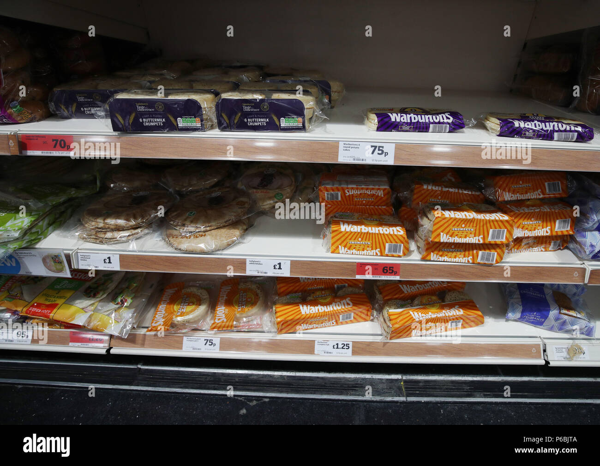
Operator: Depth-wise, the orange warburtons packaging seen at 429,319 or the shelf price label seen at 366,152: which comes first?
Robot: the shelf price label
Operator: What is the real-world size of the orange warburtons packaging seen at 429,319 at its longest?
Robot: 27.2cm
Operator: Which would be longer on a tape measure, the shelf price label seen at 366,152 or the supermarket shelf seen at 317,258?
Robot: the supermarket shelf
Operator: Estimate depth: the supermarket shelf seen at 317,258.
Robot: 107.1cm
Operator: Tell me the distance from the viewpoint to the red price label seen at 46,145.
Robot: 94.6cm
